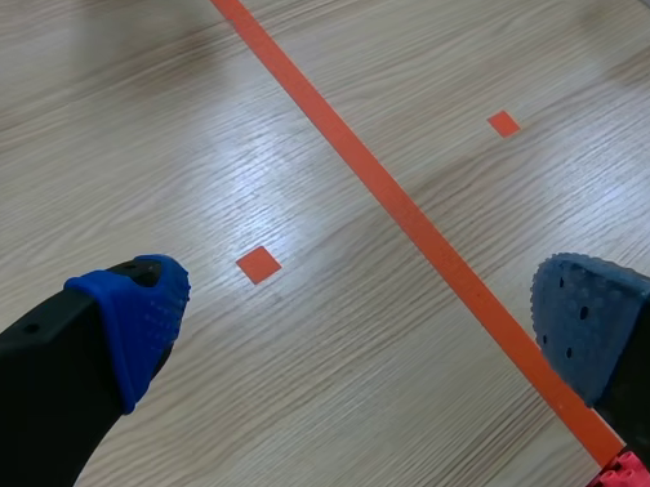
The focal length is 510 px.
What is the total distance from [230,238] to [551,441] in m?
0.221

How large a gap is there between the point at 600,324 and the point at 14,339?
9.8cm

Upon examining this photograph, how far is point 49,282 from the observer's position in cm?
28.8

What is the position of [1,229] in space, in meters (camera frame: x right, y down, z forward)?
(-0.193, -0.008, 0.299)

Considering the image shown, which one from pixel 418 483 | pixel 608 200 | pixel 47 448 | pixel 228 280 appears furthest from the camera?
pixel 608 200

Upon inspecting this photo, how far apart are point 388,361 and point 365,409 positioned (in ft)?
0.101

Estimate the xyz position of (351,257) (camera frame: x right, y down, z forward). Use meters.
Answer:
(0.016, 0.009, 0.318)

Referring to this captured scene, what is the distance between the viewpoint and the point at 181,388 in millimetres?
271

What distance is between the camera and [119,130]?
339 mm

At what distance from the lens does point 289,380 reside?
0.919ft

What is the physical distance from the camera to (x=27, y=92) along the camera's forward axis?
1.133 ft

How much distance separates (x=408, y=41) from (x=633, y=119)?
7.45 inches

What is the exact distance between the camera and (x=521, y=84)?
15.90 inches

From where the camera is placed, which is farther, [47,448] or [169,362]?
[169,362]

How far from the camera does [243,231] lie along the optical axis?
31.7 cm

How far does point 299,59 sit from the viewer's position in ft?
1.267

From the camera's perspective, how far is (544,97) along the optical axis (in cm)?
40.1

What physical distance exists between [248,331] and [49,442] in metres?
0.212

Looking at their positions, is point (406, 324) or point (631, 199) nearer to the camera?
point (406, 324)

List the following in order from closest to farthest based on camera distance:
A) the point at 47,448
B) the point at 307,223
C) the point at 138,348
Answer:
1. the point at 47,448
2. the point at 138,348
3. the point at 307,223

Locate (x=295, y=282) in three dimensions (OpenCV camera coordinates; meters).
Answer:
(-0.018, 0.024, 0.306)

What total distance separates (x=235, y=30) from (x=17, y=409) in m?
0.373

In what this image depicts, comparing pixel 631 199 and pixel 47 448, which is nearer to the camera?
pixel 47 448
